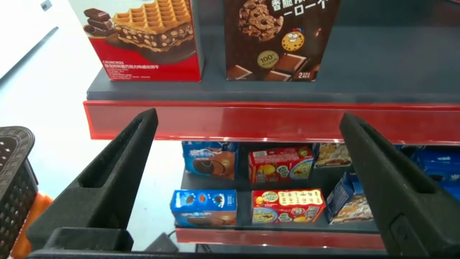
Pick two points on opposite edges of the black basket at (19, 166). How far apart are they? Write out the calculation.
Actual span ≈ 12.9 cm
Opposite edges: (19, 126), (19, 233)
Span in pixels = 233 - 126 = 107 px
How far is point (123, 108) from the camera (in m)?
0.23
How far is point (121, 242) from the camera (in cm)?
6.5
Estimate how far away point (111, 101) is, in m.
0.23
